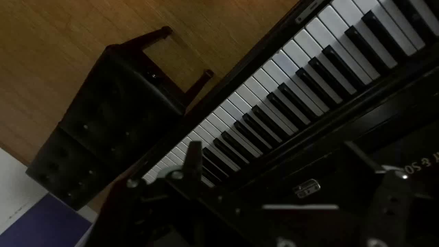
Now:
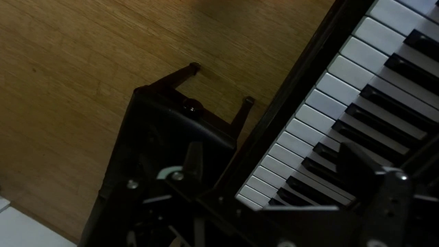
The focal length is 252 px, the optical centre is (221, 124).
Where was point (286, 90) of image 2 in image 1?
[213, 92]
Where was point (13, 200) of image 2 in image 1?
out of view
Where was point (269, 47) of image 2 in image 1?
[234, 32]
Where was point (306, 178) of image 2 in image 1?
[214, 150]
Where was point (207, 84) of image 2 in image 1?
[175, 49]
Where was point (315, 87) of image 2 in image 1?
[227, 97]
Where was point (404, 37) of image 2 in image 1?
[277, 84]
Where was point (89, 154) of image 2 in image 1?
[49, 84]
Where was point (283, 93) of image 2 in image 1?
[211, 93]
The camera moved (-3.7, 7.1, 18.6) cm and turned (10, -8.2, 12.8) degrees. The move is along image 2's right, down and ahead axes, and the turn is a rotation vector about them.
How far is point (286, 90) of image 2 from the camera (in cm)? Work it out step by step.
In image 1: (213, 92)
Lens distortion: small
Corrected for the turn = (213, 92) rotated by (-10, 8.2, -12.8) degrees = (247, 134)
Shift in y = 134 − 90 = 44 px
Pixels from centre = 134 − 124 = 10 px
Depth = (focal length × move down − pixels from centre × move ahead) ÷ shift = (252 × 7.1 − 10 × 18.6) ÷ 44 = (1789.2 − 186) ÷ 44 = 1603.2 ÷ 44 = 36.4 cm
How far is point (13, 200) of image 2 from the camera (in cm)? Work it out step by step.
In image 1: out of view, so can't triangulate
Estimated depth ≈ 210.3 cm
